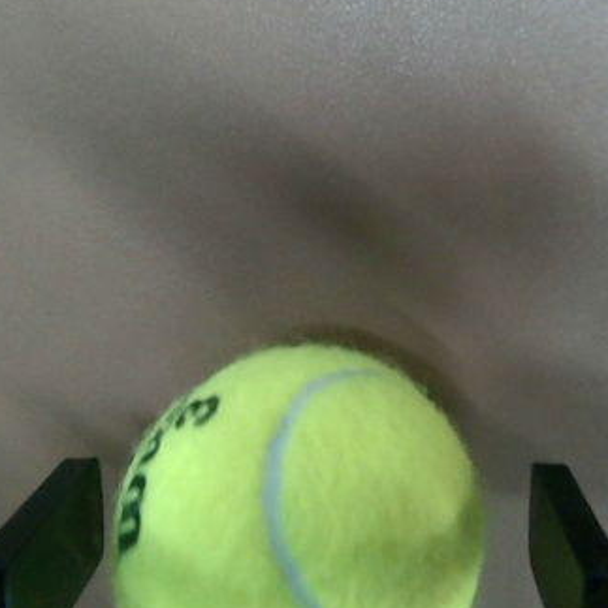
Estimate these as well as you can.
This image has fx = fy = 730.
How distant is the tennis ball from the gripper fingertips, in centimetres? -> From the end effector fingertips to the tennis ball it is 4.7 cm.
